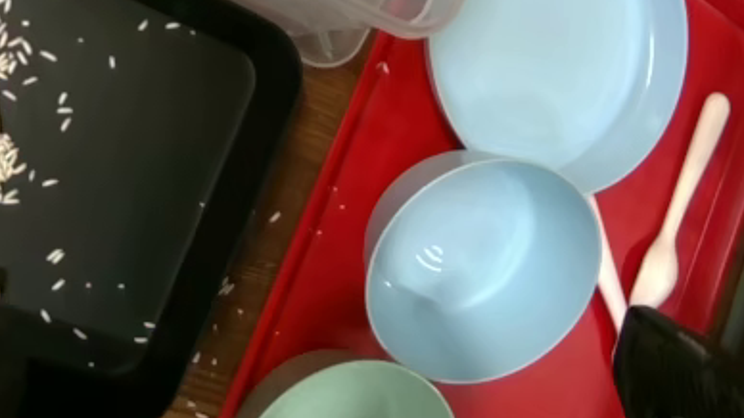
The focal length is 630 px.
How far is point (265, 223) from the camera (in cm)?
31.3
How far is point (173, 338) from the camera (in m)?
0.284
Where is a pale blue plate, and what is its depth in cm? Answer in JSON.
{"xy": [558, 52], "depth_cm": 37.0}
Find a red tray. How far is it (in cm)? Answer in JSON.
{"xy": [541, 415], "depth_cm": 38.0}
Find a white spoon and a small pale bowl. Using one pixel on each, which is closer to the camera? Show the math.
White spoon: at (660, 267), depth: about 39.8 cm
Small pale bowl: at (482, 234), depth: about 34.5 cm
Depths: 34.5 < 39.8
Closer: small pale bowl
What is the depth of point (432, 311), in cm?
33.8
